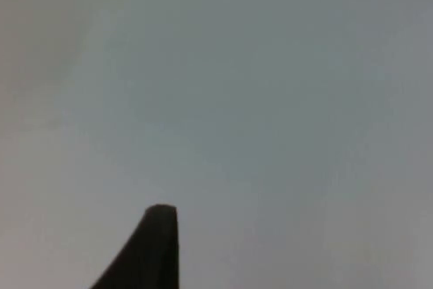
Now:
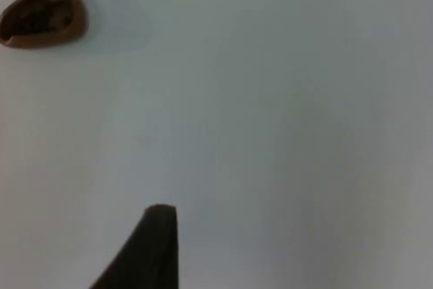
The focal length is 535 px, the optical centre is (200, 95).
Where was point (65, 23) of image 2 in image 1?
out of view
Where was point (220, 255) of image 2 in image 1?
[186, 120]
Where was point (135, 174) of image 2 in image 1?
[105, 65]
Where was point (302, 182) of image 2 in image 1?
[261, 66]
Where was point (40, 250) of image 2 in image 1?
[8, 123]
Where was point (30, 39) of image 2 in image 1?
out of view
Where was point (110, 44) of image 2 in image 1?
out of view
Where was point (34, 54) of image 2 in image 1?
out of view
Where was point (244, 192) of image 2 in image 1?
[208, 75]
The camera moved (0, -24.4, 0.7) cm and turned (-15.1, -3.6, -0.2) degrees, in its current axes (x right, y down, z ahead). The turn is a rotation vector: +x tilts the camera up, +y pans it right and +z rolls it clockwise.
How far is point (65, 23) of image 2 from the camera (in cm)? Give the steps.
In image 1: out of view, so can't triangulate
Estimated depth: about 56.3 cm
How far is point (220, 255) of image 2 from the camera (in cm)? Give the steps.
In image 1: (186, 120)
Lens distortion: small
Without the rotation = (186, 120) rotated by (15.1, 3.6, 0.2) degrees = (220, -23)
Disparity in y = -23 - 255 = -278 px
Pixels from centre = -23 - 95 = -118 px
Depth = (focal length * move down - pixels from centre * move ahead) / disparity = (535 * (-24.4) - (-118) * 0.7) / (-278) = (-13054 - (-82.6)) / (-278) = -12971.4 / (-278) = 46.7 cm
